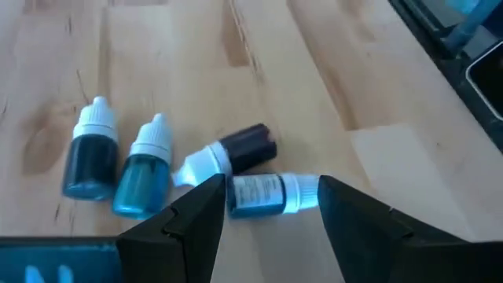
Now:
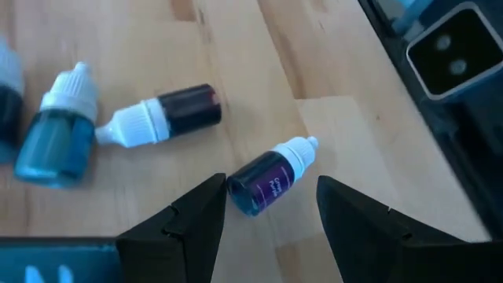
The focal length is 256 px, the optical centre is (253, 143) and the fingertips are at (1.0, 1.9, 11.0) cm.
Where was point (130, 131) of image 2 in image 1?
[199, 173]
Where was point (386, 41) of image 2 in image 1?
[441, 63]
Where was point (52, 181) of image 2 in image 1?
[139, 215]
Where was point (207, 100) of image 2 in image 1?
[262, 138]
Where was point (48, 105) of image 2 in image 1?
[135, 153]
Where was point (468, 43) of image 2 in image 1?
out of view
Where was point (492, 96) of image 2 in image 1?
out of view
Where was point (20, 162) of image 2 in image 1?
[117, 200]
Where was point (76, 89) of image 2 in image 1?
[155, 137]
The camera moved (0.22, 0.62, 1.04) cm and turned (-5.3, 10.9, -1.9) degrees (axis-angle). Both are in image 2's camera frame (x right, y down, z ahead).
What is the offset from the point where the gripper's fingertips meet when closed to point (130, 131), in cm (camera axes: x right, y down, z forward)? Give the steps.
In image 1: (199, 173)
Lens distortion: small, but the parallax is too slight for a reliable depth
Depth by eye ≈ 11.0 cm
Right of the camera = (x − centre x) × depth / focal length = (130 − 253) × 11.0 / 256 = -5.3 cm
Down from the camera = (y − centre y) × depth / focal length = (131 − 143) × 11.0 / 256 = -0.5 cm
From the fingertips = (right, down, depth) − fingertips = (-5.3, -0.5, 11.0) − (1.0, 1.9, 11.0) = (-6.3, -2.4, 0.0) cm
If I closed now, would that point be between the fingertips? no
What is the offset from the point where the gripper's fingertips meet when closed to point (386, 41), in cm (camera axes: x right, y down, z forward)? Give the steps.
In image 1: (441, 63)
Lens distortion: small
Corrected for the turn = (441, 63) rotated by (5.3, -10.9, 1.9) degrees = (381, 52)
Shift in y = 52 − 41 = 11 px
Pixels from centre = 52 − 143 = -91 px
Depth = (focal length × move down − pixels from centre × move ahead) / shift = (256 × 0.62 − (-91) × 1.04) / 11 = (158.72 − (-94.64)) / 11 = 253.36 / 11 = 23.0 cm
Right of the camera ≈ 12.1 cm
Down from the camera ≈ -9.4 cm
From the fingertips = (right, down, depth) − fingertips = (12.1, -9.4, 23.0) − (1.0, 1.9, 11.0) = (11.1, -11.3, 12.0) cm
If I closed now, would that point be between the fingertips? no
